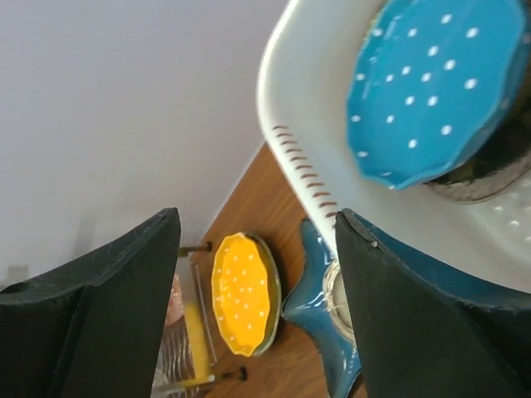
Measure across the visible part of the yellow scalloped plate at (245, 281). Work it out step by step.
Actual span ~ 19.0 cm
Opposite edges: (245, 235), (245, 356)
Span in the image = 356 - 235 = 121 px
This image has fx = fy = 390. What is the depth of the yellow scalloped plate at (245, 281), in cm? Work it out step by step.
Distance from the camera = focal length * actual span / span in the image = 390 * 19.0 / 121 = 61.2 cm
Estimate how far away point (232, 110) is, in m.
0.603
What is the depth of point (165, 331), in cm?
95.7
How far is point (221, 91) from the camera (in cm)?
57.0
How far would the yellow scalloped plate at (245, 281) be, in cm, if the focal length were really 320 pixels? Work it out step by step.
Distance from the camera = focal length * actual span / span in the image = 320 * 19.0 / 121 = 50.2 cm
